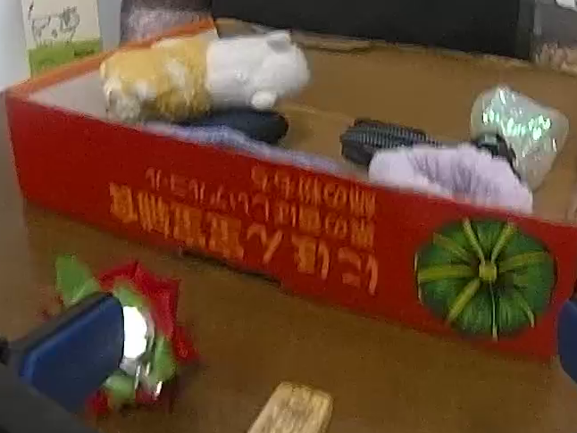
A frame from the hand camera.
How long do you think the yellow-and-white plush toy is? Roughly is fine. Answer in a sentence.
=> Tip to tip, the yellow-and-white plush toy measures about 130 mm.
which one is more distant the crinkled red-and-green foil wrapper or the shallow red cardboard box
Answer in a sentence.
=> Between the crinkled red-and-green foil wrapper and the shallow red cardboard box, the more distant from the lens is the shallow red cardboard box.
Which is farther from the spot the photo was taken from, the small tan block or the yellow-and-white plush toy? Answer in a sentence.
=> Of the pair the small tan block and the yellow-and-white plush toy, the one farther out is the yellow-and-white plush toy.
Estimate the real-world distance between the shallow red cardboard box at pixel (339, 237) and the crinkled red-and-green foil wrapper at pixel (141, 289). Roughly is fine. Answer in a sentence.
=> From the shallow red cardboard box at pixel (339, 237) to the crinkled red-and-green foil wrapper at pixel (141, 289) it is 89 mm.
